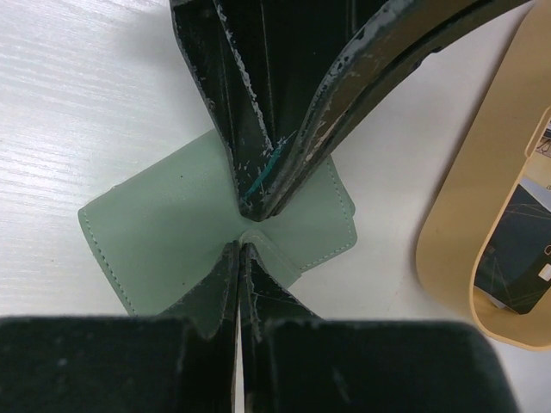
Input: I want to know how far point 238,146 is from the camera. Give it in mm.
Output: 132
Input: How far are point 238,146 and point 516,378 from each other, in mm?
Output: 277
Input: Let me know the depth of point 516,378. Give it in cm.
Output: 28.0
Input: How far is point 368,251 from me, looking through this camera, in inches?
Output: 8.1
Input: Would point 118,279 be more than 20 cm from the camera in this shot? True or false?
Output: False
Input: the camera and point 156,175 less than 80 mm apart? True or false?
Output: False
